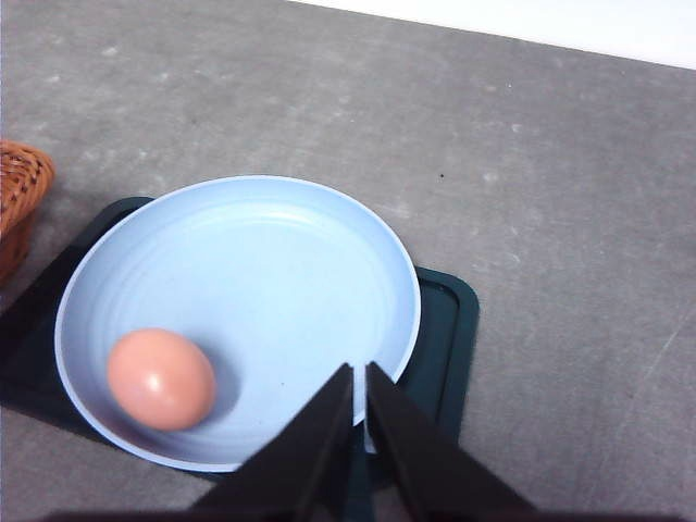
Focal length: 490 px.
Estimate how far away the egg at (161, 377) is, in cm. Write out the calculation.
Physical size ≈ 4.8 cm
Opposite edges: (161, 328), (161, 430)
Size in pixels = 430 − 328 = 102 px
Depth = focal length × physical size ÷ size in pixels = 490 × 4.8 ÷ 102 = 23.1 cm
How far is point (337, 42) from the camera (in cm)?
56.1
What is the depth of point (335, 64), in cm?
52.7
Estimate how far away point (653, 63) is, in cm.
56.7
